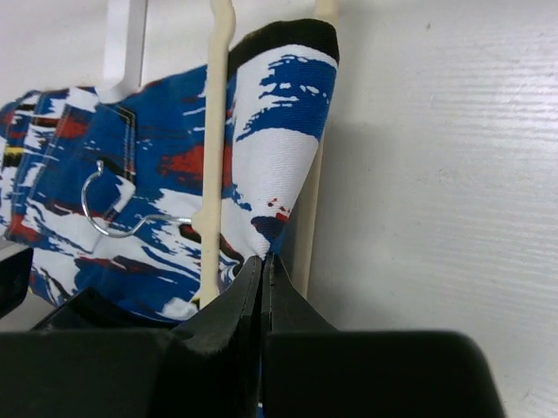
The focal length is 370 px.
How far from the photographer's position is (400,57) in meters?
0.224

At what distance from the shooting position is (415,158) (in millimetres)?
219

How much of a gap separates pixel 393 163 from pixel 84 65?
14.18 inches

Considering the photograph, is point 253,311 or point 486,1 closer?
point 253,311

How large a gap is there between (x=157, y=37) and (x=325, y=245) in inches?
9.88

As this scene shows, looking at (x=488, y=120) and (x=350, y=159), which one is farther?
(x=350, y=159)

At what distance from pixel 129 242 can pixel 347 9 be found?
0.771 feet

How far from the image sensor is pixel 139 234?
29.6cm

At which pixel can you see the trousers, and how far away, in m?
(282, 144), 0.151 m

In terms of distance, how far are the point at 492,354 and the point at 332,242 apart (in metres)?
0.108

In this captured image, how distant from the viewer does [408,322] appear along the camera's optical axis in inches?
8.62

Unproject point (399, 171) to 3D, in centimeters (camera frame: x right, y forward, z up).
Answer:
(7.2, 22.3, 2.3)

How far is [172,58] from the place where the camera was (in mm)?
332

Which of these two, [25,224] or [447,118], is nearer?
[447,118]

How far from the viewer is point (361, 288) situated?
235mm

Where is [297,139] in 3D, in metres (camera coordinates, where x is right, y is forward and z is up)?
(0.008, 0.152, 0.028)

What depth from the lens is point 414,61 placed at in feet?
0.721

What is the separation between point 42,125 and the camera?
378 millimetres
